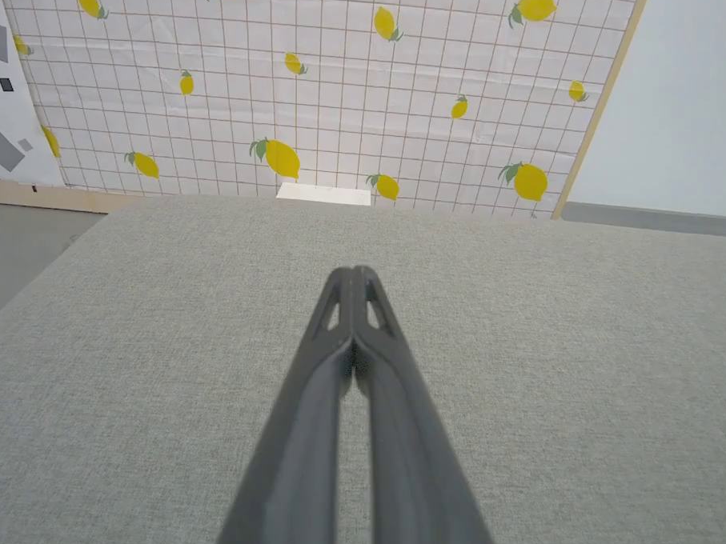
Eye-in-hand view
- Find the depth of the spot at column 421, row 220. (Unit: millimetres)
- It's roughly 416 mm from the lens.
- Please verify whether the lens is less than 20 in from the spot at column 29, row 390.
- Yep.
